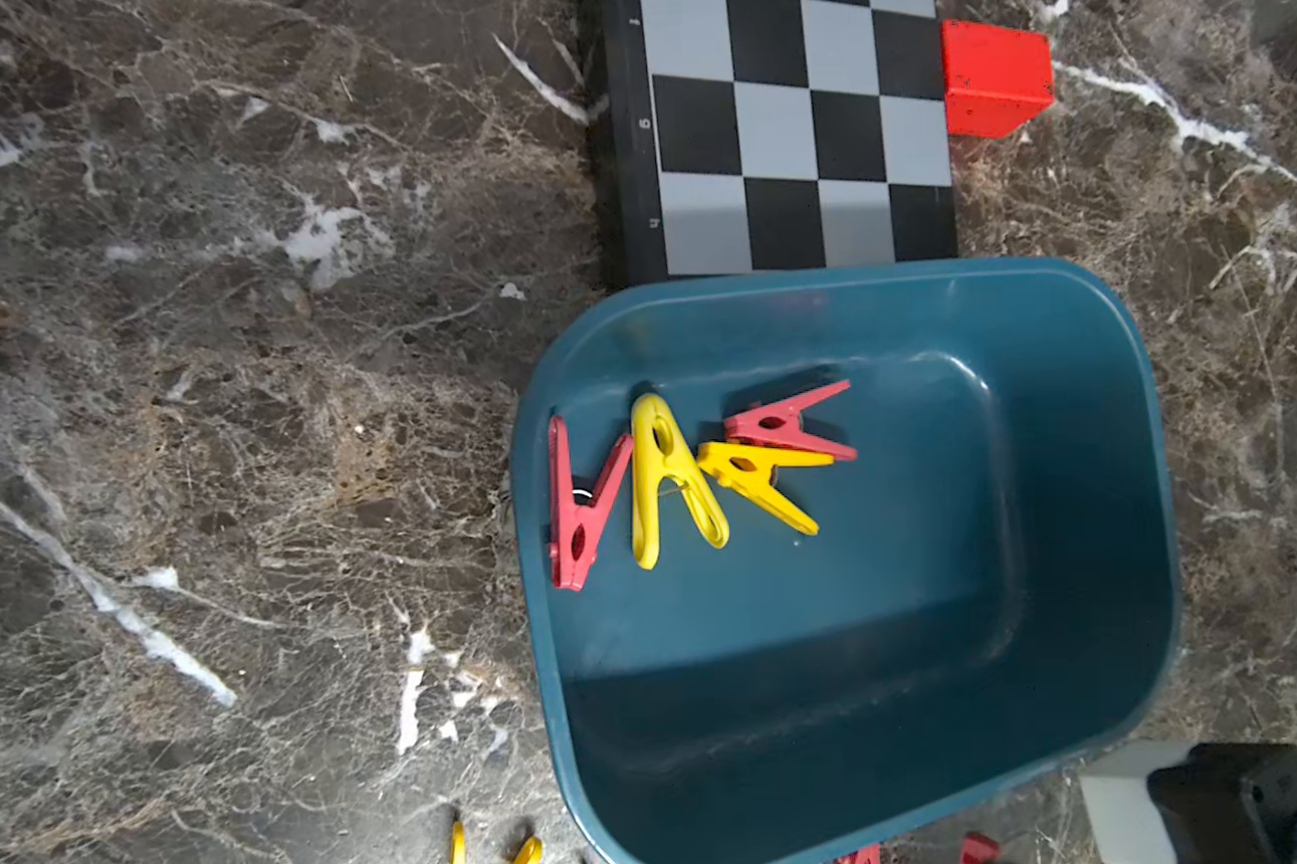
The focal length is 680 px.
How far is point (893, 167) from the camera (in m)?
0.265
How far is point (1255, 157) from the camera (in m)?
0.382
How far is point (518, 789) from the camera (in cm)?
24.1
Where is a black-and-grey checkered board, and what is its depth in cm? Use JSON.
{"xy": [793, 106], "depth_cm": 25.1}
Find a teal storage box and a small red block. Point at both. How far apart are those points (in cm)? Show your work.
Teal storage box: at (888, 659), depth ≈ 28.8 cm
Small red block: at (994, 76), depth ≈ 28.3 cm
Difference across the image ≈ 23.3 cm
Depth difference = 28.8 - 28.3 = 0.5 cm
Total distance = √(difference across the image² + depth difference²) = √(23.3² + 0.5²) = 23.3 cm
